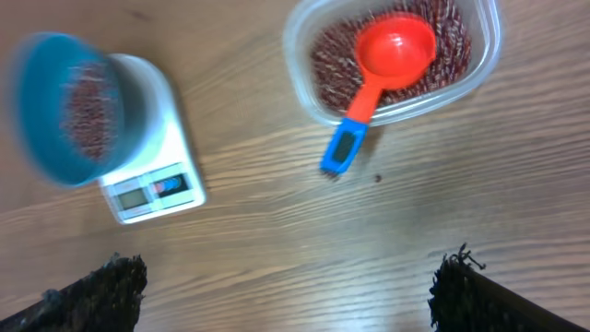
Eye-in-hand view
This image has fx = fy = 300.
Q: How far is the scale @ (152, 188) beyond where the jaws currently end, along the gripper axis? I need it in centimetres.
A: roughly 28.5 centimetres
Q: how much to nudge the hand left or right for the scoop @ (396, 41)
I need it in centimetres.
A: right by 9.1 centimetres
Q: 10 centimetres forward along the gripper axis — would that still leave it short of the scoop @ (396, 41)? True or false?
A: true
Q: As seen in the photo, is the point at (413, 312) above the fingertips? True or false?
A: false
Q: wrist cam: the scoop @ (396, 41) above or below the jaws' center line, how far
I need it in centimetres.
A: up by 6.1 centimetres
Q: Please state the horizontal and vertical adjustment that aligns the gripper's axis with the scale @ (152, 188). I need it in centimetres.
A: left by 19.3 centimetres, then down by 12.8 centimetres
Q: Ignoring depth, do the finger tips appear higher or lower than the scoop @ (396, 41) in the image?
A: lower
